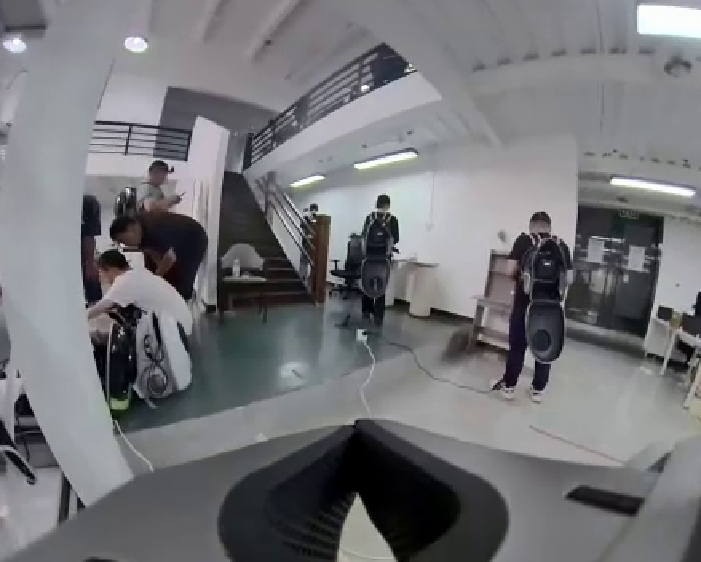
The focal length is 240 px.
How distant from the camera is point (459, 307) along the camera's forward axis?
9.880 ft

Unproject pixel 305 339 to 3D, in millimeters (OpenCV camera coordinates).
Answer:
(-361, 468, 1882)

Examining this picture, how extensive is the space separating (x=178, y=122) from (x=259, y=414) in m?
6.183

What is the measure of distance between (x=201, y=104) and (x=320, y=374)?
636.6cm

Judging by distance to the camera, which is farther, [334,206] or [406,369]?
[334,206]

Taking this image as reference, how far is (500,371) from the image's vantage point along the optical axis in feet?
7.104

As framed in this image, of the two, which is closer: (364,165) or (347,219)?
(364,165)

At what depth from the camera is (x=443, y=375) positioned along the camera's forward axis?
201.3 centimetres

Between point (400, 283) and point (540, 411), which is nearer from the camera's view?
point (540, 411)

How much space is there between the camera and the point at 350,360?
5.271 ft

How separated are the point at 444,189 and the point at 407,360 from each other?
2390mm

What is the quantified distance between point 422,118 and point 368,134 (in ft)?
2.442

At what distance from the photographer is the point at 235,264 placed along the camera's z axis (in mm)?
2175

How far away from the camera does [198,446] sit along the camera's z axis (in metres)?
0.819

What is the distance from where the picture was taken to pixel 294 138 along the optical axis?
3550 mm

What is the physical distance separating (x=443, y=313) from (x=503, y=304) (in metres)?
0.900

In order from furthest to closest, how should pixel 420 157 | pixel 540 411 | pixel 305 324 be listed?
pixel 420 157, pixel 305 324, pixel 540 411

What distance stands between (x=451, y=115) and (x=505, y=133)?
717 mm

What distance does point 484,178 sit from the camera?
8.816ft

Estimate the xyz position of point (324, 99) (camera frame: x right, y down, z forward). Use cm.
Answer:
(-36.9, -272.3, 319.9)

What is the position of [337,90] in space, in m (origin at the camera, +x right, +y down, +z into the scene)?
(-0.171, -2.711, 2.985)

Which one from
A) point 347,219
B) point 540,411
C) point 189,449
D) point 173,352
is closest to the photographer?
point 189,449

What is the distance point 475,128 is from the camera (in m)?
2.503
